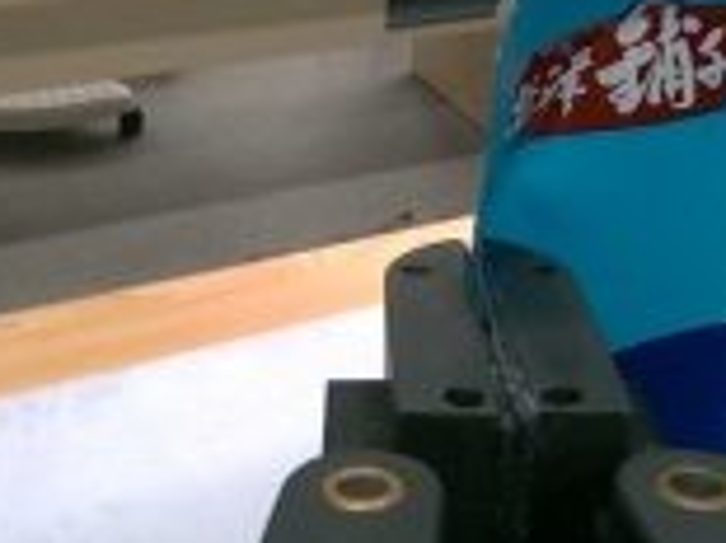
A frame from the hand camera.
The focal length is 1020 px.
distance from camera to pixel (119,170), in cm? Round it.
194 centimeters.
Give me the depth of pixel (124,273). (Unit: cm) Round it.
166 centimeters.
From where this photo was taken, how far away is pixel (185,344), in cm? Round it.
55 centimeters.
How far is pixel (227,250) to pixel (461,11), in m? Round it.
0.57 meters.
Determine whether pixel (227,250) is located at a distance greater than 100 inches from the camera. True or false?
False.
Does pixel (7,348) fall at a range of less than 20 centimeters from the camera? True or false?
False.
